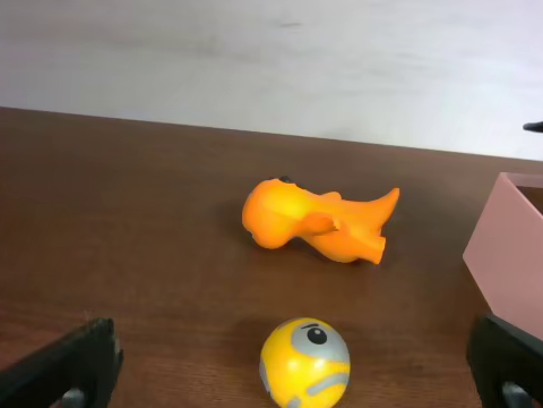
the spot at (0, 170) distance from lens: 18.7 in
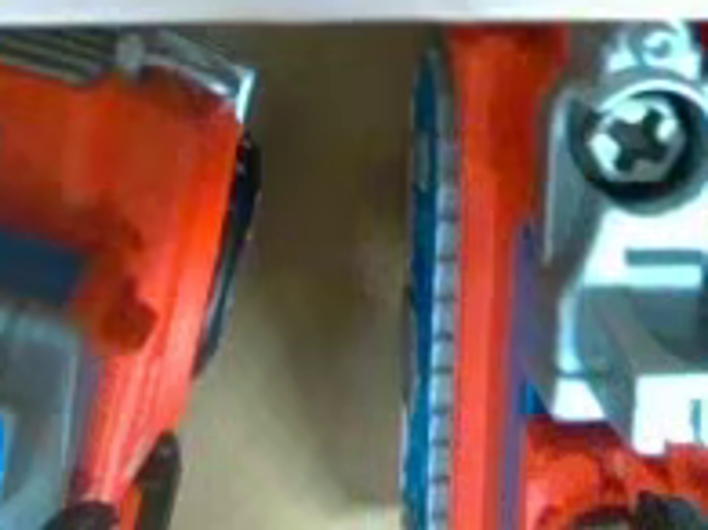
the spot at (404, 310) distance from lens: 6.6 in
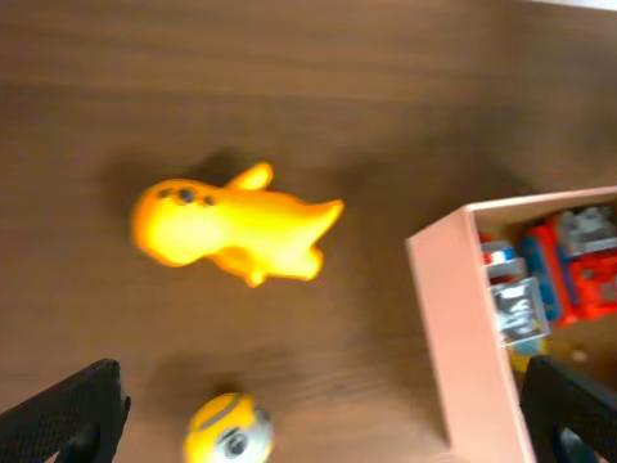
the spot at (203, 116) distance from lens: 15.0 in
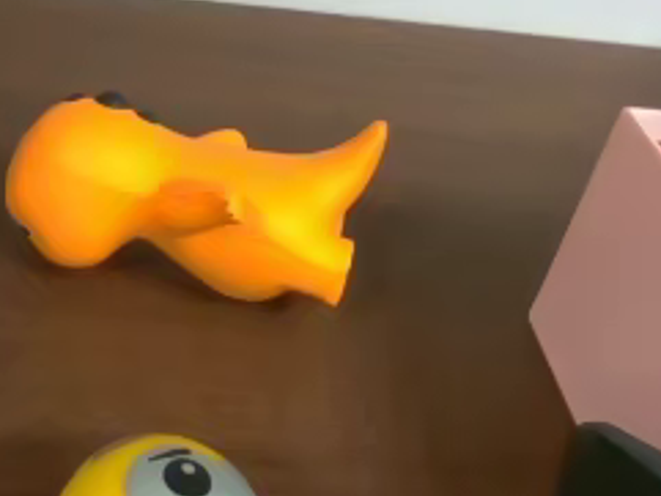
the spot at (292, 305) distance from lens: 14.6 in
